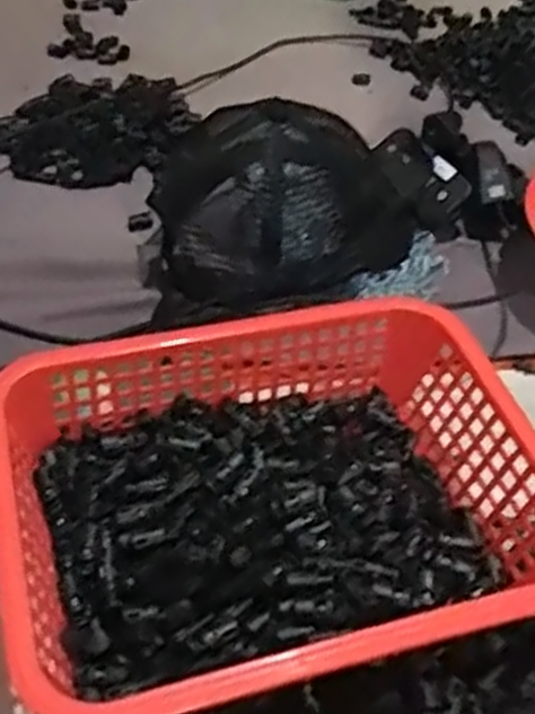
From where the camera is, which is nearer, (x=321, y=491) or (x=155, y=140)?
(x=321, y=491)

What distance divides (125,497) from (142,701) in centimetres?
14.0

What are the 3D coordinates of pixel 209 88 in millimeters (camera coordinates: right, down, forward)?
(-59, -269, 852)

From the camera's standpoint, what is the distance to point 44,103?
2.582ft

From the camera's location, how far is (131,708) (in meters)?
0.379

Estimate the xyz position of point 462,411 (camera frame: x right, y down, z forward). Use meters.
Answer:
(0.120, 0.033, 0.552)

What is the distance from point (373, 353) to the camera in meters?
0.588

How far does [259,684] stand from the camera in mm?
395

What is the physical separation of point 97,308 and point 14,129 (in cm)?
21.9

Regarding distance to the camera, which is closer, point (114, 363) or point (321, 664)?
point (321, 664)

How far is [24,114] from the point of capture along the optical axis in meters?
0.768

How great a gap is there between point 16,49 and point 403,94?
39.9cm

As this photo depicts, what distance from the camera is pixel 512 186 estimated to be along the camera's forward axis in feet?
2.447

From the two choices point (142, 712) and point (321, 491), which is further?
point (321, 491)

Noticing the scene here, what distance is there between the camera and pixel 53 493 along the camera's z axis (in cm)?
48.9

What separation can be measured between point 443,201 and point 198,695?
1.599ft

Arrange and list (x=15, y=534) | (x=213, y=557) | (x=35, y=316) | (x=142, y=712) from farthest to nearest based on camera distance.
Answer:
1. (x=35, y=316)
2. (x=213, y=557)
3. (x=15, y=534)
4. (x=142, y=712)

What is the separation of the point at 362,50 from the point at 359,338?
49.7 centimetres

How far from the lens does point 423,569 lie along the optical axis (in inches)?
19.47

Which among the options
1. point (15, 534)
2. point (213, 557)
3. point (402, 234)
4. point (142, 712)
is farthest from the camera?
point (402, 234)

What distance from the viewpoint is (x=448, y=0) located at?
1066 mm

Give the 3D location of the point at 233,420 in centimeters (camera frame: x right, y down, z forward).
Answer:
(-2.2, 3.8, 53.9)

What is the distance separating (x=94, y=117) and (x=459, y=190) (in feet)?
1.083
